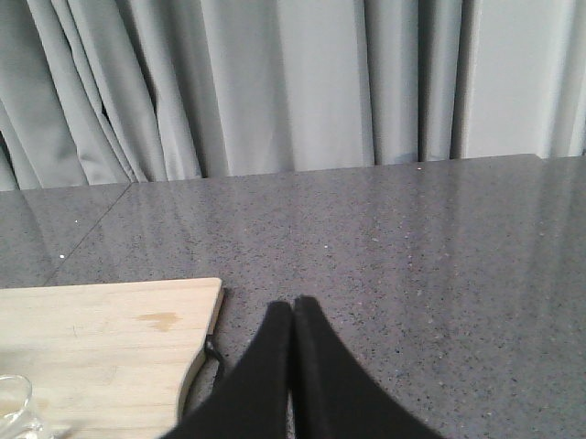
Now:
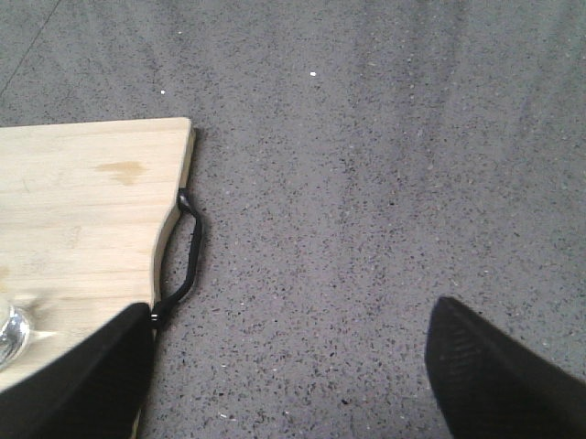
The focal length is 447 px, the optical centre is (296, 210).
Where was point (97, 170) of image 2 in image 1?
[138, 319]
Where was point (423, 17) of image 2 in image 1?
[416, 206]
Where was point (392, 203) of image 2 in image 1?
[397, 351]
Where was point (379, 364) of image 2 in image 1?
out of view
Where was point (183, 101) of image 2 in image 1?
[215, 267]
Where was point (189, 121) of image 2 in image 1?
[220, 280]
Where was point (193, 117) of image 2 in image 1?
[223, 279]
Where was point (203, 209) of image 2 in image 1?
[226, 355]
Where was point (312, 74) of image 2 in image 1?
[325, 247]
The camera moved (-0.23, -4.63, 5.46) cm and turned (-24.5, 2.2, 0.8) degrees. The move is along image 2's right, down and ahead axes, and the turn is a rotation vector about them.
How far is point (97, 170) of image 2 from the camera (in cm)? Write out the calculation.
Same point in image 1: (138, 319)
Lens distortion: small
Corrected for the turn = (138, 319) rotated by (24.5, -2.2, -0.8) degrees = (120, 127)
Parallax in y = 127 − 170 = -43 px
Pixels from centre = 127 − 210 = -83 px
Depth = (focal length × move down − pixels from centre × move ahead) ÷ parallax = (447 × (-4.63) − (-83) × 5.46) ÷ (-43) = (-2069.61 − (-453.18)) ÷ (-43) = -1616.43 ÷ (-43) = 37.6 cm
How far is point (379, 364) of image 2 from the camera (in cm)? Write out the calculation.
Same point in image 1: out of view, so can't triangulate
Depth by eye ≈ 27.0 cm
